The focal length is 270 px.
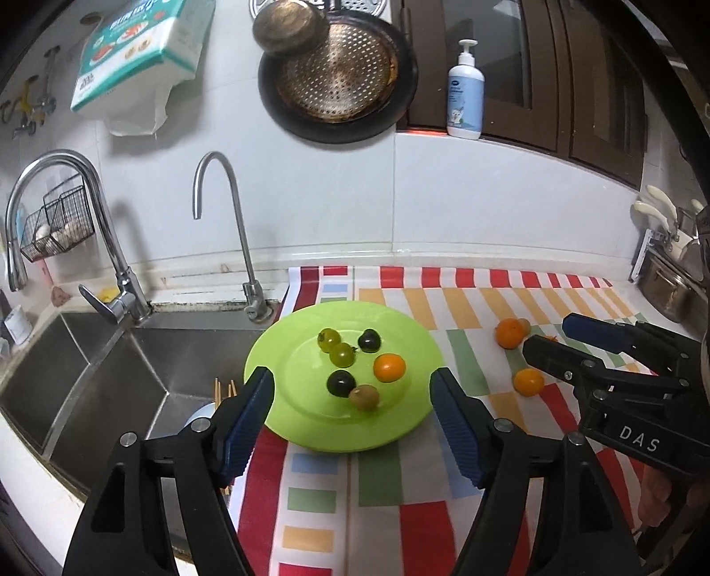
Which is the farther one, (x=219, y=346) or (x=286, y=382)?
(x=219, y=346)

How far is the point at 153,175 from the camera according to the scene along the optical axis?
1.191 ft

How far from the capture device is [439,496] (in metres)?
0.18

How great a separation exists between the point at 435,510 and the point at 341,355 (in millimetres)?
188

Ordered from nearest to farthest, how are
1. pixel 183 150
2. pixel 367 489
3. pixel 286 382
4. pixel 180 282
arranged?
pixel 367 489 < pixel 286 382 < pixel 183 150 < pixel 180 282

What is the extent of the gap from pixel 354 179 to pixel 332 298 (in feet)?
0.63

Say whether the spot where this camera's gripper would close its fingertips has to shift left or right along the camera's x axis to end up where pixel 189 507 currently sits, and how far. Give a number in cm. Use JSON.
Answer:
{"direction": "left", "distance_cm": 3.9}

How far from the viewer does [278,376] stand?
28.6 centimetres

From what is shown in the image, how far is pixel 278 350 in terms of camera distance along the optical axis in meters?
0.32

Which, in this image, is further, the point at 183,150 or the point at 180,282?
the point at 180,282

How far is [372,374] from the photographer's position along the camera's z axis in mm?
292

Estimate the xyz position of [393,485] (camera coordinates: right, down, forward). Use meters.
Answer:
(0.035, 0.156, 0.190)

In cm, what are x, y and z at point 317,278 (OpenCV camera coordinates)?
(-5.8, -3.9, 46.2)

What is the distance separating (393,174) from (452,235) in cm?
14.9

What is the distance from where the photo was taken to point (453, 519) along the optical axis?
15.7 centimetres

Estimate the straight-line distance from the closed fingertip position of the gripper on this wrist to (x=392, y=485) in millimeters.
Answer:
139

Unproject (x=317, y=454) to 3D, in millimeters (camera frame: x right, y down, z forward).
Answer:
(-30, 139, 217)

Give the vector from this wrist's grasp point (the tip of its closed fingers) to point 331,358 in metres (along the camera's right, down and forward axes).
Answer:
(-0.022, 0.029, 0.166)

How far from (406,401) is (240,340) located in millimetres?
280

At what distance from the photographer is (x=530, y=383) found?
0.24 meters

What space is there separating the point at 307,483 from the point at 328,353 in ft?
0.52

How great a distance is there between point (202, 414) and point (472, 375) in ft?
1.40

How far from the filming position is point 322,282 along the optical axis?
0.46 meters

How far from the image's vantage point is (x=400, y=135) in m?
0.35

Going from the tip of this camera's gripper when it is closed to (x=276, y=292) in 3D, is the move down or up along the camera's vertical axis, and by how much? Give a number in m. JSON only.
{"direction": "up", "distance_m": 0.050}

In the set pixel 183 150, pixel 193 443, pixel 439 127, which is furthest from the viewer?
pixel 439 127
